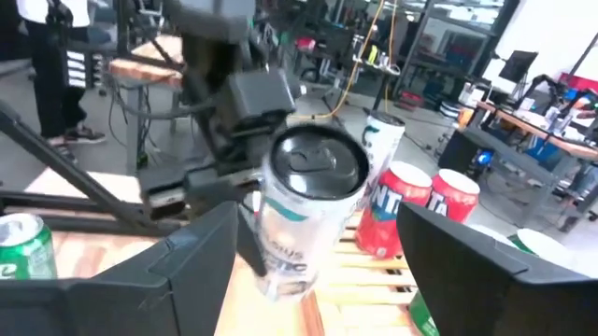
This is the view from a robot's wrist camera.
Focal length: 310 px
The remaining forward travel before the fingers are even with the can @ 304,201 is 39 millimeters.
